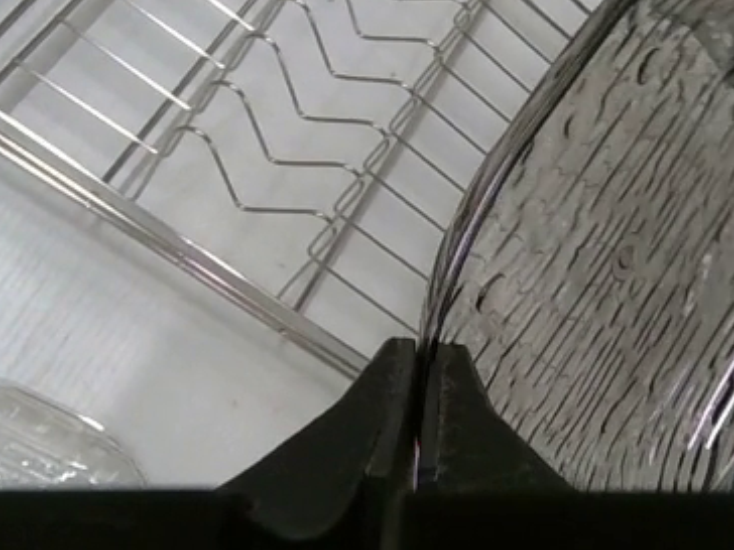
Does the spot at pixel (132, 208) appear closer to the camera than the spot at pixel (714, 192) in this picture?
no

What's the camera depth reading for the spot at pixel (456, 464) in metres? No need to be exact. Number only.
0.09

Out of the spot at pixel (49, 17) and the spot at pixel (509, 101), which is closer in?
spot at pixel (49, 17)

Please estimate how far the spot at pixel (43, 389) lies from the spot at pixel (509, 101). Report lengths in metres. No need to be exact. Number only.
0.32

Kindly provide the distance between the spot at pixel (132, 208) and the spot at pixel (49, 17). Report lengths in metres. No need to be exact. Number only.
0.11

Which is nearer in depth, the spot at pixel (43, 389) or the spot at pixel (533, 67)?
spot at pixel (43, 389)

Estimate, in the real 3D scene, the distance from the spot at pixel (714, 192) to the spot at pixel (456, 464). Report lengths in metres. No need to be exact. Number only.
0.15

